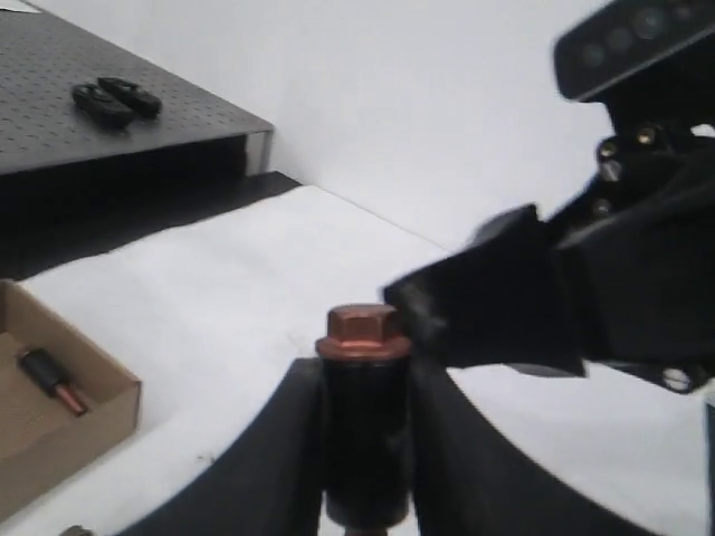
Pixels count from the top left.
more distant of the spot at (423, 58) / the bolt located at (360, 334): spot at (423, 58)
